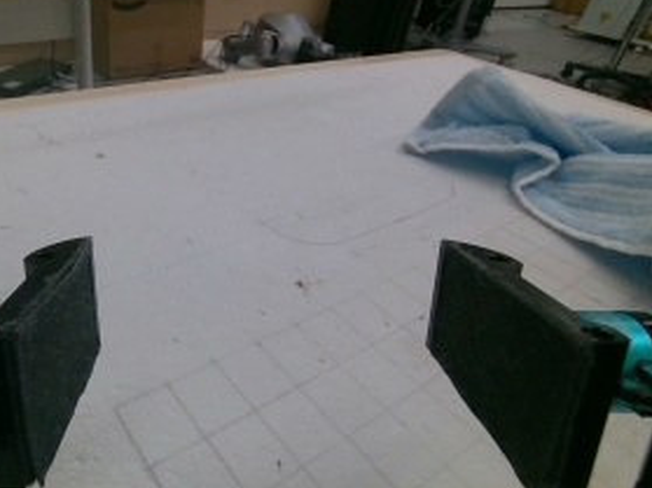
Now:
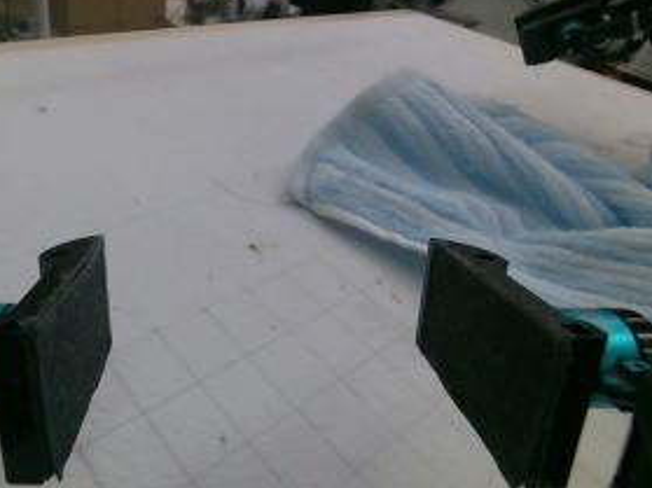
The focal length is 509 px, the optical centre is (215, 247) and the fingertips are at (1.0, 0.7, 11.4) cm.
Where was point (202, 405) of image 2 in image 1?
[258, 431]
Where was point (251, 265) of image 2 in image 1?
[298, 301]
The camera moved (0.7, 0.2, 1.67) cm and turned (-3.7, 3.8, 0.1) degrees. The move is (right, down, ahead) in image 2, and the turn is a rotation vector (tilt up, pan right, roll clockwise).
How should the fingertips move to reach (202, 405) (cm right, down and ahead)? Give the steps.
Same point in image 1: (258, 431)
Lens distortion: small
Corrected for the turn = (258, 431) rotated by (3.7, -3.8, -0.1) degrees = (224, 394)
Disparity in x = 224 − 202 = 22 px
Pixels from centre = 224 − 215 = 9 px
Depth = (focal length × move right − pixels from centre × move ahead) ÷ disparity = (509 × 0.7 − 9 × 1.67) ÷ 22 = (356.3 − 15.03) ÷ 22 = 341.27 ÷ 22 = 15.5 cm
Right of the camera = (x − centre x) × depth ÷ focal length = (202 − 215) × 15.5 ÷ 509 = -0.4 cm
Down from the camera = (y − centre y) × depth ÷ focal length = (405 − 247) × 15.5 ÷ 509 = 4.8 cm
From the fingertips = (right, down, depth) − fingertips = (-0.4, 4.8, 15.5) − (1.0, 0.7, 11.4) = (-1.4, 4.1, 4.1) cm
Between the fingers? no
